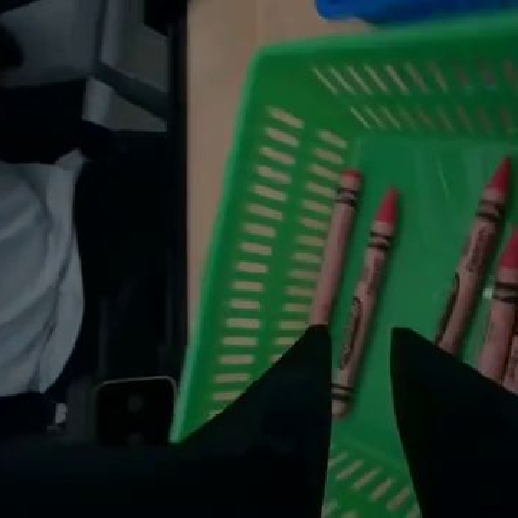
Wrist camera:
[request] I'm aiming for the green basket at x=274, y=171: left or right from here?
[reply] left
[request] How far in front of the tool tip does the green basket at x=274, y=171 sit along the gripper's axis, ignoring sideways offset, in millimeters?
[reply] 78
